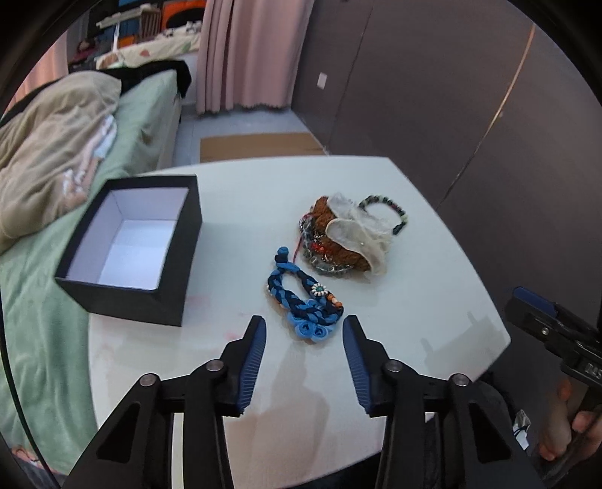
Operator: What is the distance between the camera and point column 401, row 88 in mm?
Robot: about 619 mm
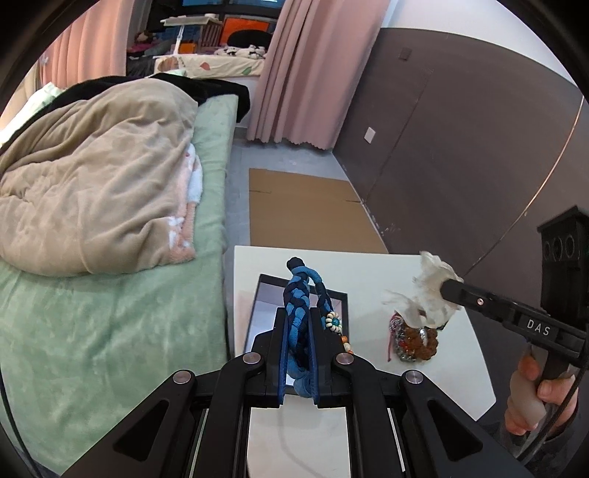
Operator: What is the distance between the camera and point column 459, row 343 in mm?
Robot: about 318 mm
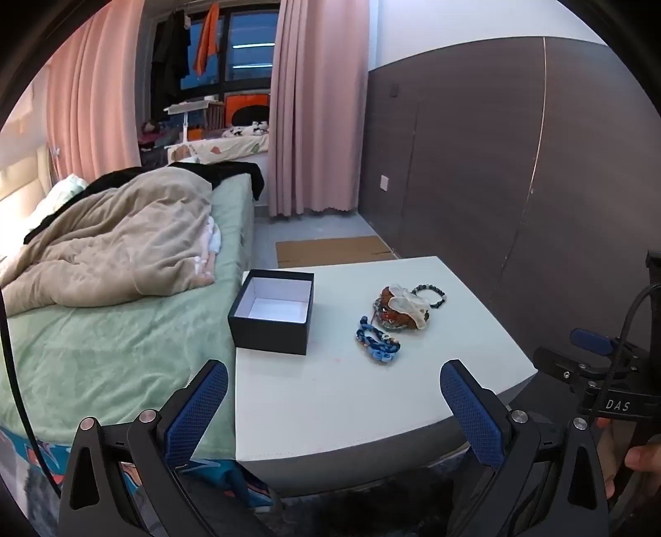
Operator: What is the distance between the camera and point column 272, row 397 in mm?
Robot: about 281 mm
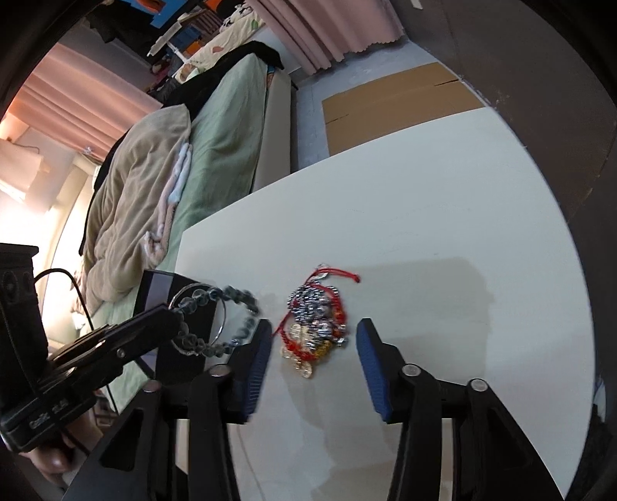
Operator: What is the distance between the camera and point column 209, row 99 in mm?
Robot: about 702 mm
